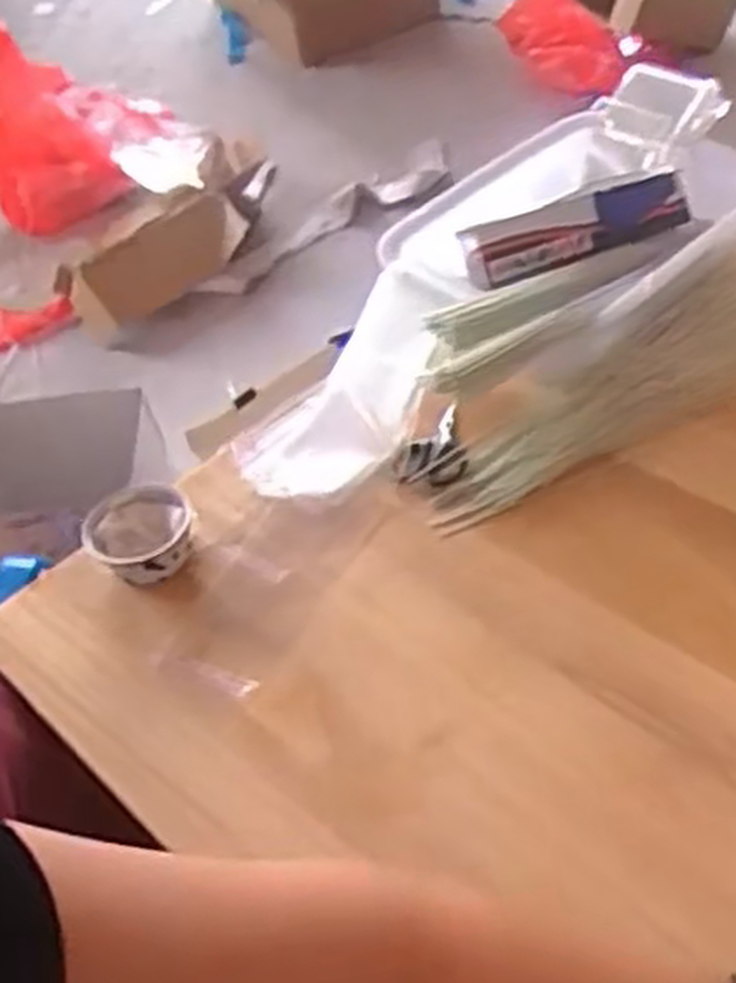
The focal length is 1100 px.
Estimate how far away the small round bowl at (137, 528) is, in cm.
87.9
